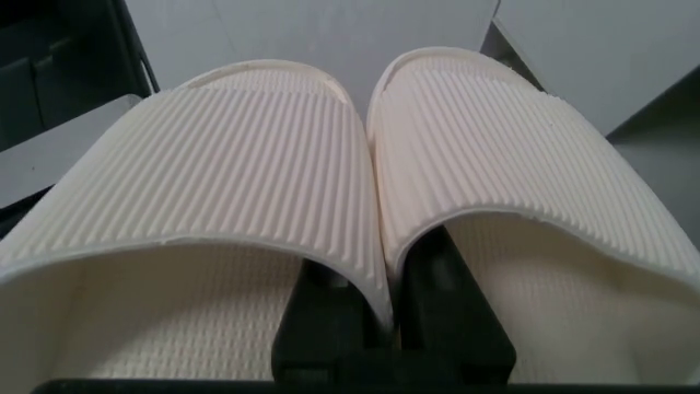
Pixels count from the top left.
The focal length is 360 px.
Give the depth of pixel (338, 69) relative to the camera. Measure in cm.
72.5cm

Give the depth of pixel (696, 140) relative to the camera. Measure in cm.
45.3cm

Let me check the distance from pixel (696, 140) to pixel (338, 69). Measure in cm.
56.9cm

